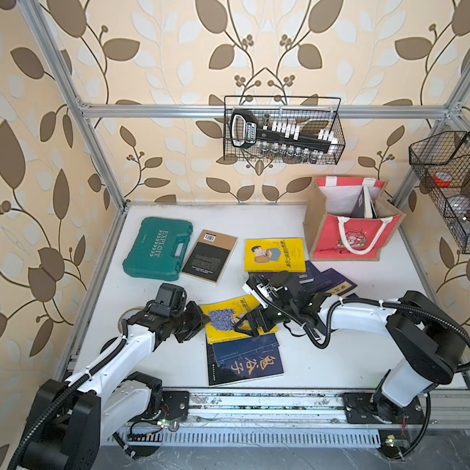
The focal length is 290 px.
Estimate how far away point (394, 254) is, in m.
1.052
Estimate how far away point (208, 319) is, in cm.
84.8
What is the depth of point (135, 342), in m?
0.554
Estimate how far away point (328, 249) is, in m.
1.009
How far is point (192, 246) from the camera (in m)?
1.082
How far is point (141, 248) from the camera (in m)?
1.024
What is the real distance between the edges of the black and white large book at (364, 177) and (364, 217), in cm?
15.6
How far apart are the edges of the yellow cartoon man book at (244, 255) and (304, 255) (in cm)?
21.2
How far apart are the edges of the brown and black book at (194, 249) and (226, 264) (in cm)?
13.6
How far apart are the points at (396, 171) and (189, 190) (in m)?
0.827
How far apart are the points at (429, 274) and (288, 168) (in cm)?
64.8
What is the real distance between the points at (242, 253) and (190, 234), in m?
0.210
